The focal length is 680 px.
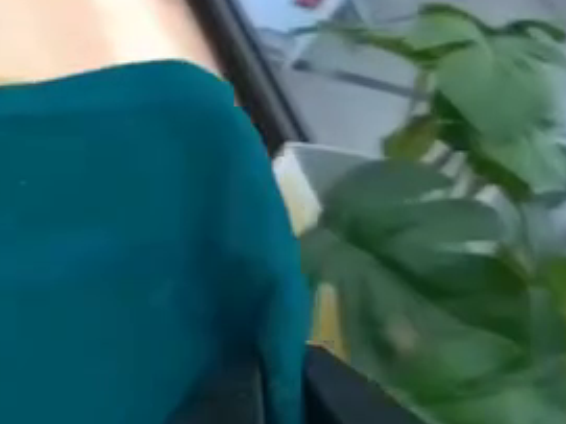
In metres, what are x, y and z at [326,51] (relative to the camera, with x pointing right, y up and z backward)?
(0.160, 0.616, -2.683)

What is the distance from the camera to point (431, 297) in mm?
159

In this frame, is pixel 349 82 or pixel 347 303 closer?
pixel 347 303

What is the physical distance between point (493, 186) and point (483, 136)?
0.013 metres

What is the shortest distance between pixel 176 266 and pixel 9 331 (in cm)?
3.7

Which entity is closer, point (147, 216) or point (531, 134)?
point (147, 216)

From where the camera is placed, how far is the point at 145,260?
0.444 ft

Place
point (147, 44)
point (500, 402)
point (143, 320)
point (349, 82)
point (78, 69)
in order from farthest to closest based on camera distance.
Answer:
point (349, 82) > point (147, 44) > point (78, 69) > point (500, 402) > point (143, 320)

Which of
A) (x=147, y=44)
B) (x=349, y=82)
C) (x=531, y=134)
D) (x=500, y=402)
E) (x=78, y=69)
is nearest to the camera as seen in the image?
(x=500, y=402)

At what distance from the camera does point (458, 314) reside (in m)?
0.159

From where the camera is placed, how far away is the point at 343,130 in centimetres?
231.9

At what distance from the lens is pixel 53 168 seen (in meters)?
0.142

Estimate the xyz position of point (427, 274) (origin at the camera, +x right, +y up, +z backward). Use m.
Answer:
(0.033, -0.015, -0.159)

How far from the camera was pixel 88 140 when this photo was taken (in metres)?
0.143

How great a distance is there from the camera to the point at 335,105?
2.422 metres

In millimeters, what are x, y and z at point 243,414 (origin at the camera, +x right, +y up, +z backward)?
(-5, -23, -75)

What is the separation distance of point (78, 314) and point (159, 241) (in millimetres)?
22

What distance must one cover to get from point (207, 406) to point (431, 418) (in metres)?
0.079

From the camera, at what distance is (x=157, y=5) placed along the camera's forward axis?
0.402 meters

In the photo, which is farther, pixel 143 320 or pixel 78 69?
pixel 78 69

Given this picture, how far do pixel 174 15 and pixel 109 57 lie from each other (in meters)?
0.078

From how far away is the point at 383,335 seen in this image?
0.150 m
